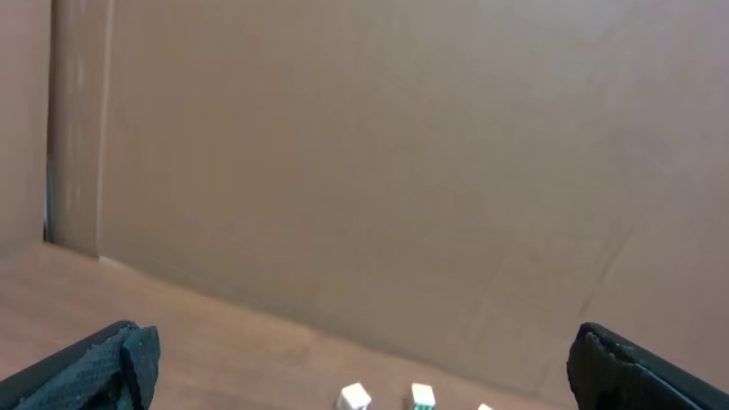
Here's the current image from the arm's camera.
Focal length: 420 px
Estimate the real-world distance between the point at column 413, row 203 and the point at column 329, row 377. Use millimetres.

281 mm

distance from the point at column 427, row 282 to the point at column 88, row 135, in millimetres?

594 mm

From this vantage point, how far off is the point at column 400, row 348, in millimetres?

690 mm

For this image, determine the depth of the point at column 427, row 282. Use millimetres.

636 mm

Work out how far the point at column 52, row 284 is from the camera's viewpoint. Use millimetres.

605 mm

